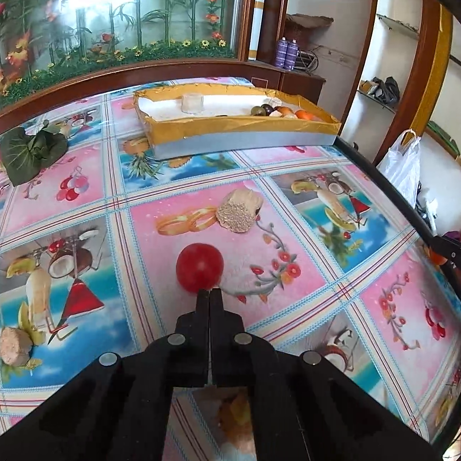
For the red tomato-like fruit near <199, 263> to reach the purple bottle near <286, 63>, which vertical direction in the image does it need to move?
1: down
2: up
2
Along the camera's depth axis, is the red tomato-like fruit near <199, 263> closer or farther than the purple bottle?
1: closer
2: farther
1
The purple bottle: which way does the red tomato-like fruit near <199, 263> have to move to get there, right or left?
1: right
2: left
1
Does the red tomato-like fruit near <199, 263> stay within the width that fits between gripper fingers opened to 6 centimeters?
1: Yes
2: No
1
